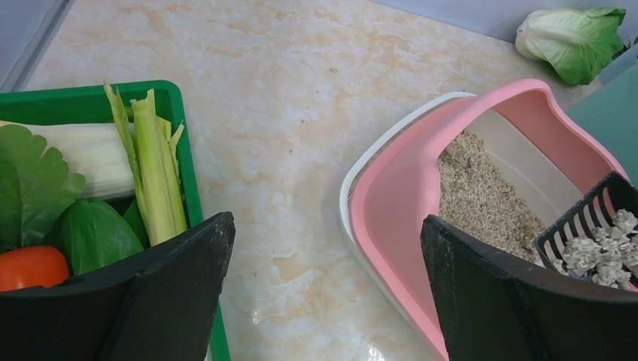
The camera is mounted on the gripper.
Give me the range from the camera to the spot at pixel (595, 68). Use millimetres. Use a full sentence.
The distance from the camera to the spot at pixel (595, 68) is 552 millimetres.

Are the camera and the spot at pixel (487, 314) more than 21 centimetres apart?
No

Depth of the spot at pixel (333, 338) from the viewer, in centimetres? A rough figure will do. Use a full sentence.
In camera coordinates, the spot at pixel (333, 338) has a depth of 34 centimetres.

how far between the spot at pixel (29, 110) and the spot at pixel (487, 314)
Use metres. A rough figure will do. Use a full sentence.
The estimated distance from the spot at pixel (487, 314) to the spot at pixel (29, 110) is 0.40 metres.

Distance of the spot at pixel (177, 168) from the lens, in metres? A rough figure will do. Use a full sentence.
The camera sees the spot at pixel (177, 168) at a depth of 0.31 metres.

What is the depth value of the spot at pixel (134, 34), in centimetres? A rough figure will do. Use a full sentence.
Relative to the camera, the spot at pixel (134, 34) sits at a depth of 42 centimetres.

